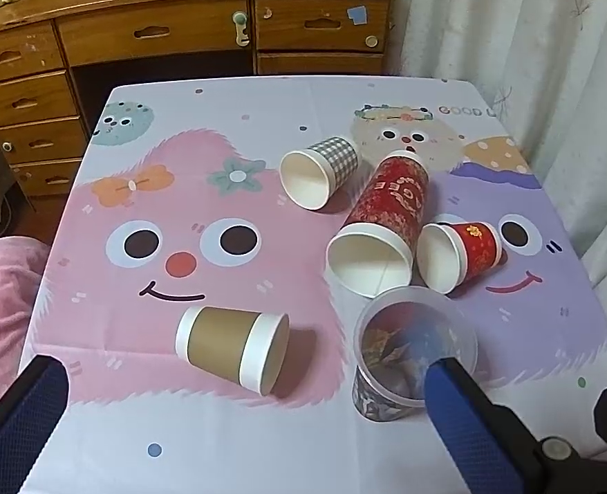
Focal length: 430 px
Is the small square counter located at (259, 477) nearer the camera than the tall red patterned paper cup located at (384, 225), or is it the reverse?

The small square counter

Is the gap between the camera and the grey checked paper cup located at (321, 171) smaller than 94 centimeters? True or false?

True

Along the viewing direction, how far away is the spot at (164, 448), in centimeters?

37 centimeters

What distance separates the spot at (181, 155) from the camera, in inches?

26 inches

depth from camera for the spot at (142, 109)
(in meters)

0.74 meters

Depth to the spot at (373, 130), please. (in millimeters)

719 millimeters

